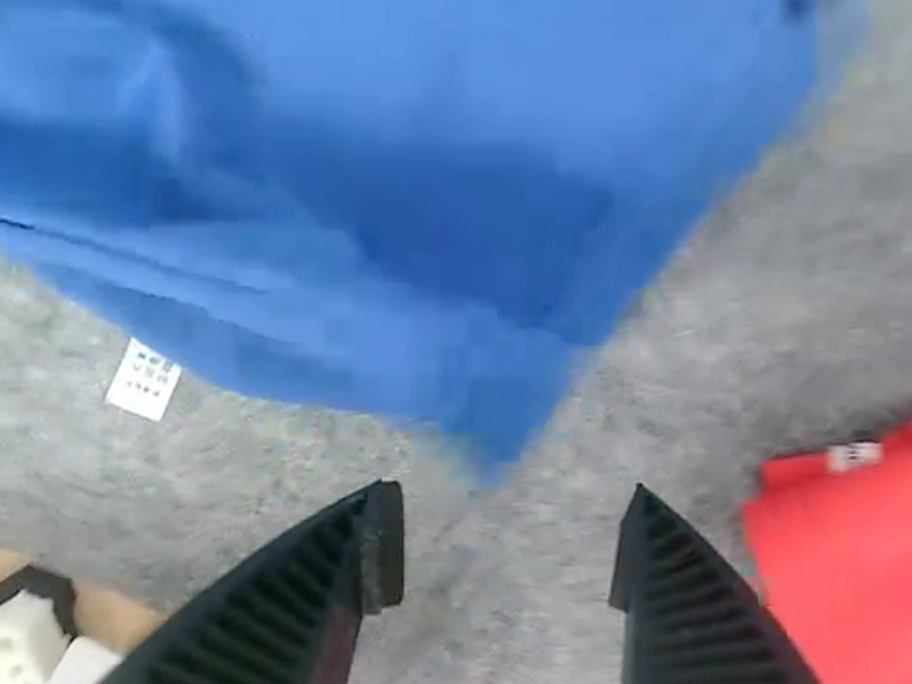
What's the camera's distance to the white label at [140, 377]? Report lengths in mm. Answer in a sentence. The white label at [140, 377] has a depth from the camera of 215 mm.
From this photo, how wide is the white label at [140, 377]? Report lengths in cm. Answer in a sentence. The real-world width of the white label at [140, 377] is close to 1.6 cm.
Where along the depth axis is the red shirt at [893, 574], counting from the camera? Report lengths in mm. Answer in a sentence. The distance between the lens and the red shirt at [893, 574] is 203 mm.
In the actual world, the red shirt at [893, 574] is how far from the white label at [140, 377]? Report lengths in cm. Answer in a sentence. The segment joining the red shirt at [893, 574] and the white label at [140, 377] has a length of 19.8 cm.
